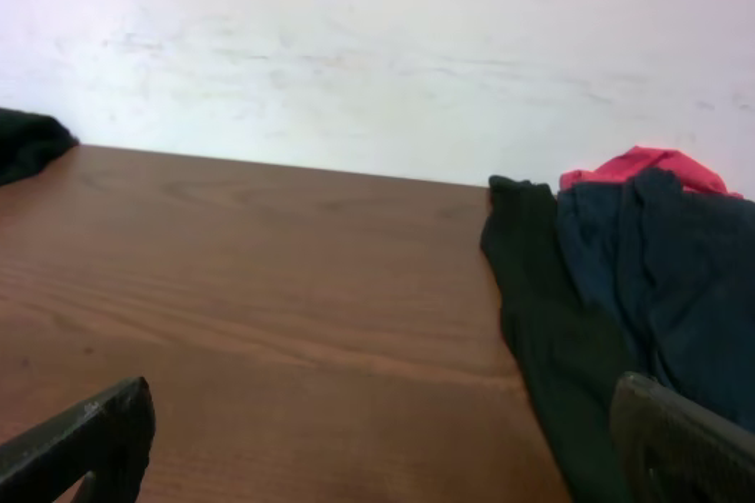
the navy garment at (x=698, y=303) sideways distance from gripper: Right by 21.6 cm.
forward distance from fingertips along the gripper's axis to the navy garment at (x=698, y=303): 19.8 cm.
